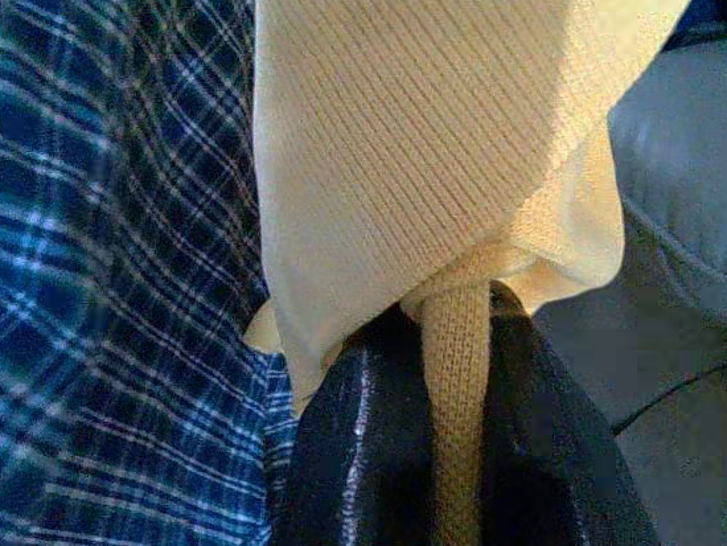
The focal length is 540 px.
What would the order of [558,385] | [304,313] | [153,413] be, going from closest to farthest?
[558,385] < [304,313] < [153,413]

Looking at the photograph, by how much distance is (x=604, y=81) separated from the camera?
6.2cm

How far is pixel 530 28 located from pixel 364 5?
0.02 m

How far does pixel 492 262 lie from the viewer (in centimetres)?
6.7

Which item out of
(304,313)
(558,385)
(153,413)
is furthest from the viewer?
(153,413)

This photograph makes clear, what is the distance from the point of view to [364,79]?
2.59 inches

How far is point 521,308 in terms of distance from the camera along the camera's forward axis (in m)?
0.07

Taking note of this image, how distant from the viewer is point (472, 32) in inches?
2.39

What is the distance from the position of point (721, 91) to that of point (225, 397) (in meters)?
0.34

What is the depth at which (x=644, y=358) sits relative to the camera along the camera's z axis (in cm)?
38.2

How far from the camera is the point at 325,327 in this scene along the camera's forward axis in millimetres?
77

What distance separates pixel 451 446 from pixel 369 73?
4.6 cm

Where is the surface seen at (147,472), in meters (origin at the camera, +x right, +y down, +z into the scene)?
(-0.083, 0.077, 0.207)

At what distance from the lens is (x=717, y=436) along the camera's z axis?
29.8 centimetres

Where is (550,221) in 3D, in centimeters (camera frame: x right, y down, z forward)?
(2.6, -0.7, 7.2)

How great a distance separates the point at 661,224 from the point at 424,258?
12.02 inches

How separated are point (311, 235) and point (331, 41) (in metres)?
0.03

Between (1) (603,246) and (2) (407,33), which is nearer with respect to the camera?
(2) (407,33)

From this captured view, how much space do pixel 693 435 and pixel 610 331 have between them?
0.360 feet

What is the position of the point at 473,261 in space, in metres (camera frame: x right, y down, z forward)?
(0.014, -0.001, 0.067)

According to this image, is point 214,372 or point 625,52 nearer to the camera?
point 625,52

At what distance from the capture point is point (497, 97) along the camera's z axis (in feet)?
0.20
